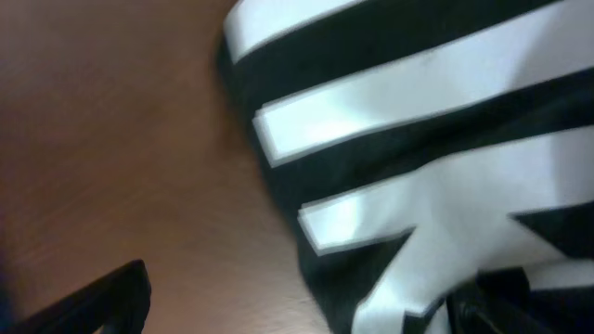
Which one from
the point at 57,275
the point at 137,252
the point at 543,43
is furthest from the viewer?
the point at 57,275

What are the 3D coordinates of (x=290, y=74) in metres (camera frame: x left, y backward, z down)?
(0.003, -0.103, -0.032)

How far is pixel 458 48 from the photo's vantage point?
8.7cm

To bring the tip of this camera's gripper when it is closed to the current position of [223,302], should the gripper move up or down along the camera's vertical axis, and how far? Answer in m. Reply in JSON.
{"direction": "down", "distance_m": 0.028}

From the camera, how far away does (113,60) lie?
0.13 metres

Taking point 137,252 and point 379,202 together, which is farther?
point 137,252

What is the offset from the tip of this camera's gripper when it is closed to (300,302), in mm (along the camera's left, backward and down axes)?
(-2, -29, 22)

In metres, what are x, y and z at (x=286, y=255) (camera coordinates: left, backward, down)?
(0.005, -0.121, 0.035)

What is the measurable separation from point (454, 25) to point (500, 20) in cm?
1.2

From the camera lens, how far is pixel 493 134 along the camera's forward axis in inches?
3.45

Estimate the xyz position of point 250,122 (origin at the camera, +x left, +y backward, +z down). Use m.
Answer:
(0.018, -0.113, -0.017)

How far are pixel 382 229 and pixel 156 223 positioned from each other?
0.10m

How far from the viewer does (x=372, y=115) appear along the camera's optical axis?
9.7cm

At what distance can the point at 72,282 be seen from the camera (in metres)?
0.17

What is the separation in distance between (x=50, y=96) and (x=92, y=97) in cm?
2.6

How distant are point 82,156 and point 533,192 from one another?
18.1cm

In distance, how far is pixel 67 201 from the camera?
0.15m

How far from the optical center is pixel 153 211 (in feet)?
0.45

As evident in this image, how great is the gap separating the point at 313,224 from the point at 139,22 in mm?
105

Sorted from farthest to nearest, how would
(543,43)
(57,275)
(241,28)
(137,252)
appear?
(57,275)
(137,252)
(241,28)
(543,43)

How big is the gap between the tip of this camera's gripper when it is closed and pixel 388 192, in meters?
0.04

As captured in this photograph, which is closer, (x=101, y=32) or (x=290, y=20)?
(x=290, y=20)

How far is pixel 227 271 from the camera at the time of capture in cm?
13.2

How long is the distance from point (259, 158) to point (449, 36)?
2.91 inches

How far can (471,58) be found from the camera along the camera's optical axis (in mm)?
86

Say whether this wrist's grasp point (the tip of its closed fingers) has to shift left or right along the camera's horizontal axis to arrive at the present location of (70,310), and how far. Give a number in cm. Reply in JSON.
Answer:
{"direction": "left", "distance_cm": 4.7}

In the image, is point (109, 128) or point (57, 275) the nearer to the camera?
point (109, 128)
